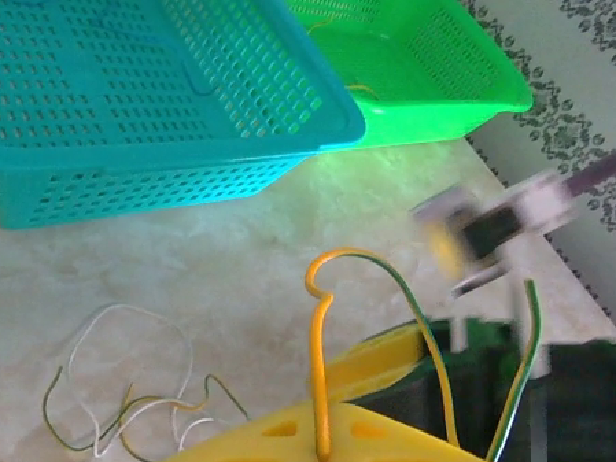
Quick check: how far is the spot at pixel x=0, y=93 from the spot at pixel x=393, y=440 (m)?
About 0.391 m apart.
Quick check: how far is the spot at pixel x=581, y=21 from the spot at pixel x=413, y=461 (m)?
About 0.726 m apart.
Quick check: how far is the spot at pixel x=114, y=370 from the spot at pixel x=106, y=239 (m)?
About 0.090 m apart.
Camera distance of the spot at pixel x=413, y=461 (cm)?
About 7.2 cm from the camera.
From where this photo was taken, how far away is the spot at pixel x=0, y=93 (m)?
Its depth is about 0.373 m.
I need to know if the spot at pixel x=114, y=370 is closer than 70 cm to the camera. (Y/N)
Y
